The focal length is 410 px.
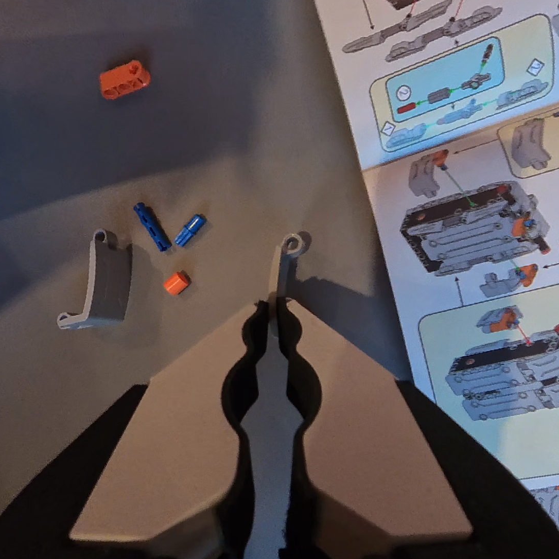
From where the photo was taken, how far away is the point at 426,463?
72 millimetres

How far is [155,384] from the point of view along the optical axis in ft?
0.304

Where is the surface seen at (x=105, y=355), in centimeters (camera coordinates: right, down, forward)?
(-8.2, 3.8, 19.0)

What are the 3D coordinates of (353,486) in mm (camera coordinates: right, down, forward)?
(13, 37, 67)

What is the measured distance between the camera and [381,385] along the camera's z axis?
0.302ft

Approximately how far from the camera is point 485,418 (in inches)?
5.74

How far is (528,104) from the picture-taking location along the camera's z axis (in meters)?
0.159

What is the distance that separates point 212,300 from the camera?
0.181 m

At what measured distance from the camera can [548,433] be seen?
0.460ft

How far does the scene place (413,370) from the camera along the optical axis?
15.3 cm

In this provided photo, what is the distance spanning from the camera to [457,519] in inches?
2.42

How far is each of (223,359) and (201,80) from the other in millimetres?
144

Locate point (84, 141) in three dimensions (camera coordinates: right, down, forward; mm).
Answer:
(-93, -62, 210)
